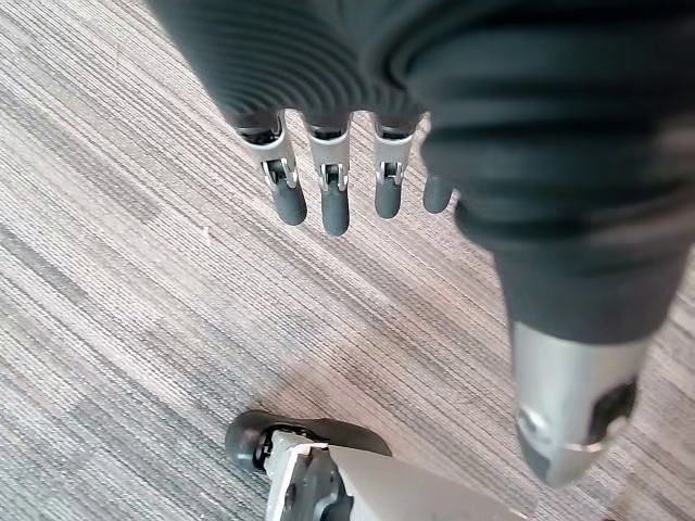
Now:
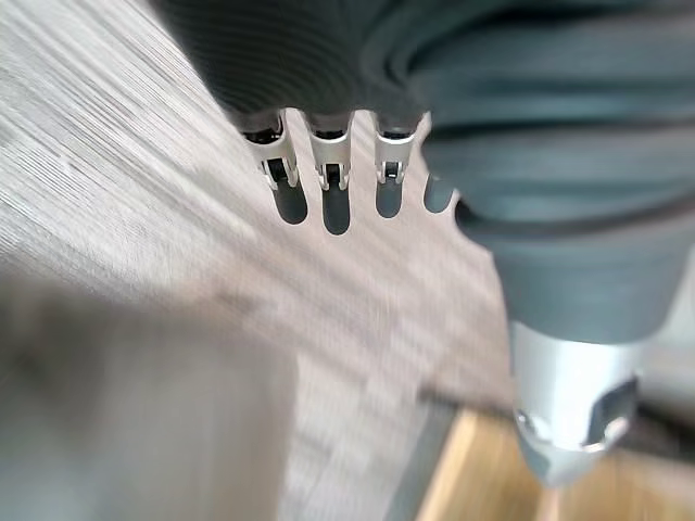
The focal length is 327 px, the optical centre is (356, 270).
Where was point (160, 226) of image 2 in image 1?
[289, 293]
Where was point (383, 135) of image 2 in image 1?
on the gripper
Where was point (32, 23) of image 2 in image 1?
[174, 104]
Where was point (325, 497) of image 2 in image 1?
out of view
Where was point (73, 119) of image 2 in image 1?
[211, 191]
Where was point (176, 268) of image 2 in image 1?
[306, 340]
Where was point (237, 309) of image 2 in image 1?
[371, 389]
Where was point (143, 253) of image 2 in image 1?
[274, 324]
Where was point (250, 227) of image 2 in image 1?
[379, 289]
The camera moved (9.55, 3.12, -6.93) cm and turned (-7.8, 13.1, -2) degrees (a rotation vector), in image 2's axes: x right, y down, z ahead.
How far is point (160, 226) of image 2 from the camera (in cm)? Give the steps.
In image 1: (289, 293)
Lens distortion: small
Corrected for the turn = (289, 293) rotated by (7.8, -13.1, 2) degrees = (206, 244)
Parallax in x = 206 - 160 = 46 px
Pixels from centre = 206 - 356 = -150 px
Depth = (focal length × move right - pixels from centre × move ahead) / parallax = (327 × 9.55 - (-150) × (-6.93)) / 46 = (3122.85 - 1039.5) / 46 = 2083.35 / 46 = 45.3 cm
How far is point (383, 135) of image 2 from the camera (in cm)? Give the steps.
In image 1: it moves with the camera, so can't triangulate
Depth by eye ≈ 12.2 cm
